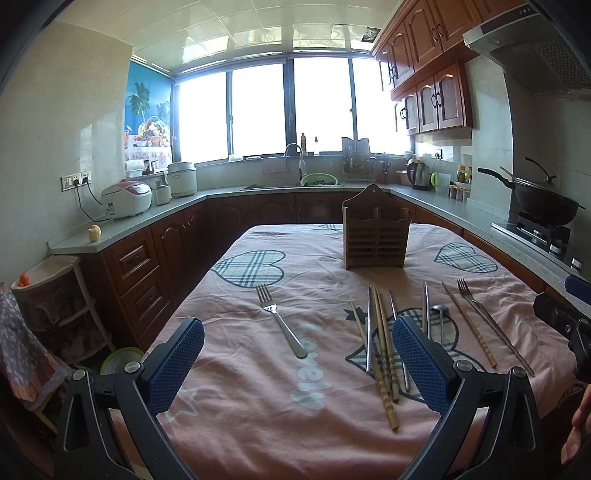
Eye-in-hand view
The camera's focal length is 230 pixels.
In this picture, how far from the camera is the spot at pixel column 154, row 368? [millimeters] ~61 mm
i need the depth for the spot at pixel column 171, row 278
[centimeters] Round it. ~123 cm
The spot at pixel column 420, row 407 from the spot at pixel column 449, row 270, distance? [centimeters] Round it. ~39 cm
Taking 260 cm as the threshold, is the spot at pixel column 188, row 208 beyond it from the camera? no
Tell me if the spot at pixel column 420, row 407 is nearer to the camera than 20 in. yes
